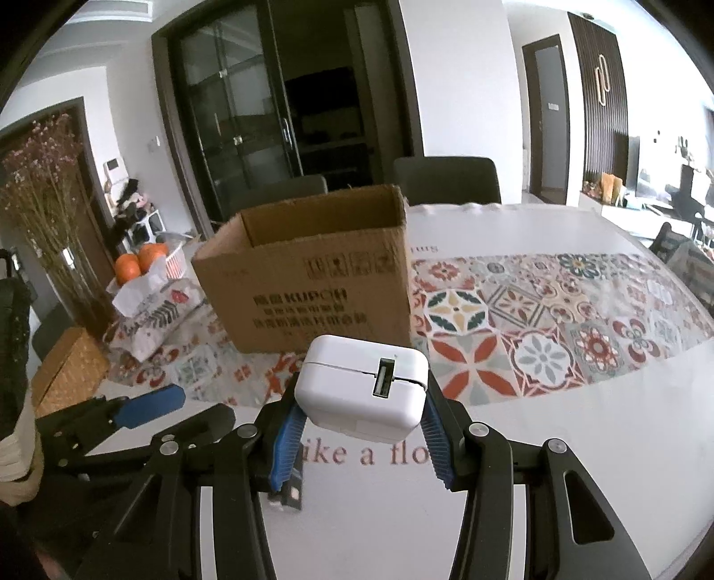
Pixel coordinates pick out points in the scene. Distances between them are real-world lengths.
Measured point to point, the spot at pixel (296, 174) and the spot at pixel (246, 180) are 35.8 centimeters apart.
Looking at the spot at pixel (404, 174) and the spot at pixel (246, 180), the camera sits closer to the spot at pixel (404, 174).
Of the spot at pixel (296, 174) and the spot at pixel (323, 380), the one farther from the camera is the spot at pixel (296, 174).
